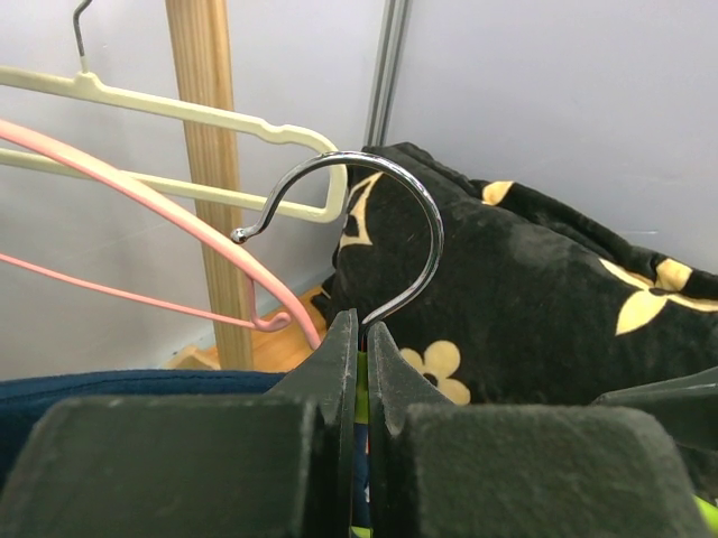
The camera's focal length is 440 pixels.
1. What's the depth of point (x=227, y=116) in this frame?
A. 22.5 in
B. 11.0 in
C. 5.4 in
B
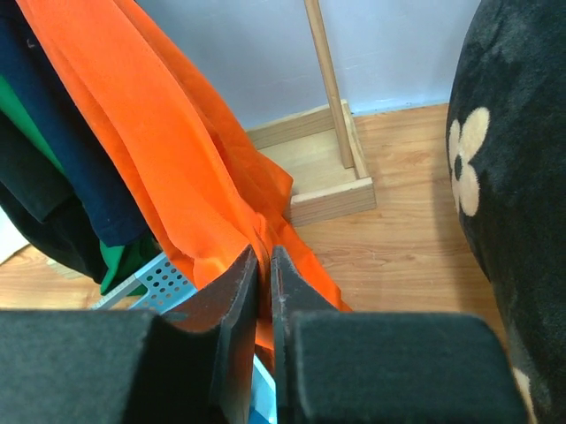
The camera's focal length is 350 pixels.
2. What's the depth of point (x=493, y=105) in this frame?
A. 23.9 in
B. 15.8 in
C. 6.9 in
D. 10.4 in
D
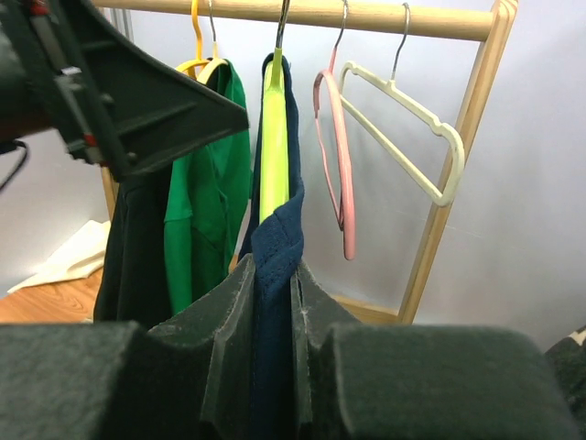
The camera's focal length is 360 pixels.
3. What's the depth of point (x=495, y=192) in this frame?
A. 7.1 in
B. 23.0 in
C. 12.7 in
B
